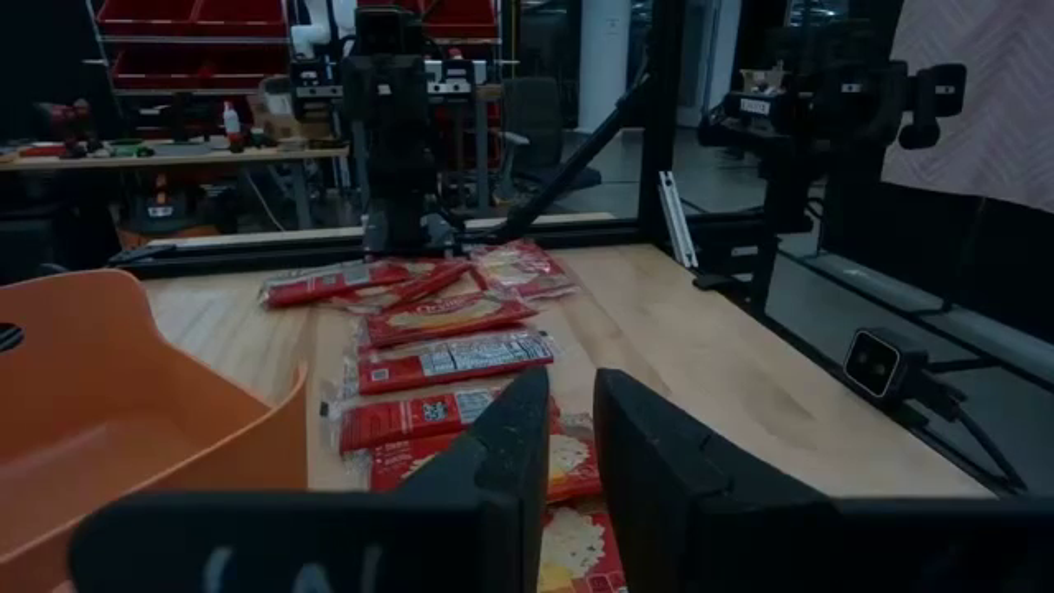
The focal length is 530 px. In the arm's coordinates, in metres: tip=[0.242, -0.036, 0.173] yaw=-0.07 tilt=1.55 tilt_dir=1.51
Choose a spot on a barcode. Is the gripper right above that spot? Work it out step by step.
Barcode: at (473, 396)
Where the gripper would land: below the image
Gap right in the image: about -0.056 m
Gap up in the image: about 0.261 m
Image right, in the arm's axes = (cos(yaw), sin(yaw)) = (cos(-0.07), sin(-0.07)) = (0.998, -0.070)
Image up, in the arm's axes = (-sin(yaw), cos(yaw)) = (0.070, 0.998)
Move = gap right * image right + gap up * image up = -0.056 * (0.998, -0.070) + 0.261 * (0.070, 0.998) = (-0.038, 0.264) m
Goal = tip + move = (0.242, -0.036) + (-0.038, 0.264) = (0.204, 0.228) m
Distance to move = sqrt((-0.038)^2 + 0.264^2) = 0.267 m
Lined up (within 0.02 m)? 0.267 >= 0.02, so no
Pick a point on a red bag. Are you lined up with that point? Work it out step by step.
Red bag: at (425, 320)
Where the gripper would land: below the image
Gap right in the image: about -0.118 m
Gap up in the image: about 0.390 m
Image right, in the arm's axes = (cos(yaw), sin(yaw)) = (cos(-0.07), sin(-0.07)) = (0.998, -0.070)
Image up, in the arm's axes = (-sin(yaw), cos(yaw)) = (0.070, 0.998)
Move = gap right * image right + gap up * image up = -0.118 * (0.998, -0.070) + 0.390 * (0.070, 0.998) = (-0.090, 0.397) m
Goal = tip + move = (0.242, -0.036) + (-0.090, 0.397) = (0.152, 0.361) m
Distance to move = sqrt((-0.090)^2 + 0.397^2) = 0.407 m
Lined up (within 0.02 m)? 0.407 >= 0.02, so no
